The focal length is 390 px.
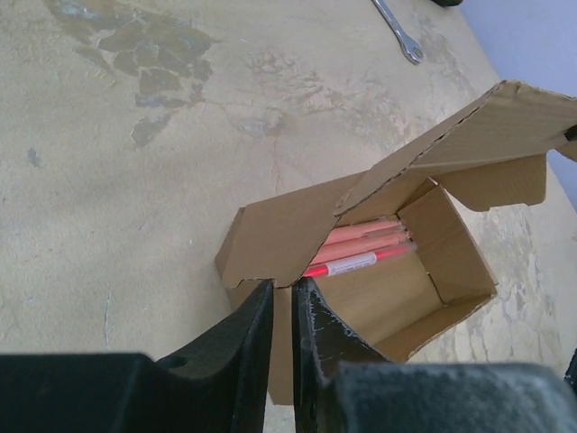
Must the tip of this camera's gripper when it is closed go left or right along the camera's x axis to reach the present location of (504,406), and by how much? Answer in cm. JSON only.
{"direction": "right", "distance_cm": 1.7}

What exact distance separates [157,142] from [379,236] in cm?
17.7

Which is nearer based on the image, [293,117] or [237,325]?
[237,325]

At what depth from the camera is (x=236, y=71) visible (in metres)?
0.303

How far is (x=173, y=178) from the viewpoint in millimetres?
244

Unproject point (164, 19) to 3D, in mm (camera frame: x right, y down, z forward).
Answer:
(-89, -142, 283)

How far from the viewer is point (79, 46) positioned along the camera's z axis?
0.242 metres

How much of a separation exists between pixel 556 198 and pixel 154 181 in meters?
0.572

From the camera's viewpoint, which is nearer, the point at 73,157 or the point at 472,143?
the point at 472,143

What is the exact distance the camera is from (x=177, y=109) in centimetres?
26.3

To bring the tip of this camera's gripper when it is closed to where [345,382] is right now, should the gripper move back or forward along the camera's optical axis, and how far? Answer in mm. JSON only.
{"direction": "back", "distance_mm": 116}

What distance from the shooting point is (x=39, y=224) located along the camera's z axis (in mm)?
198

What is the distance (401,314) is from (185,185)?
0.610ft

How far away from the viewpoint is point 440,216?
0.308 meters

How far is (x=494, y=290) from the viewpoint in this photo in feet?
0.988

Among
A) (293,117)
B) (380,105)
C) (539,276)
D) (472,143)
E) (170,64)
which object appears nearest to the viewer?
(472,143)

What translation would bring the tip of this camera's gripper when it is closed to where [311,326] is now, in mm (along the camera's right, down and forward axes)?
(6, 2, -53)

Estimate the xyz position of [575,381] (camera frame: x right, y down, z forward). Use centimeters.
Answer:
(31.3, 18.0, 40.0)

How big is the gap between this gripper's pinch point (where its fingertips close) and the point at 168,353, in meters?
0.098

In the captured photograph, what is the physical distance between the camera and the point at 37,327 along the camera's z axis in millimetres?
182

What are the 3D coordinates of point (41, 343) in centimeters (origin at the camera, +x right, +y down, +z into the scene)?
(-11.3, 5.8, 18.2)

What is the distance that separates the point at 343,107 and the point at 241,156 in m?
0.131

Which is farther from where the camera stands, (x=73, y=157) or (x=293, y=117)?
(x=293, y=117)

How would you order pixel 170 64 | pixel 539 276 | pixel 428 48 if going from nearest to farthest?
pixel 170 64, pixel 539 276, pixel 428 48

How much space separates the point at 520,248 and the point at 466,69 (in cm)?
26.2

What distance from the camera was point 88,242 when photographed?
20.6 cm

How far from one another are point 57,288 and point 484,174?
0.885 ft
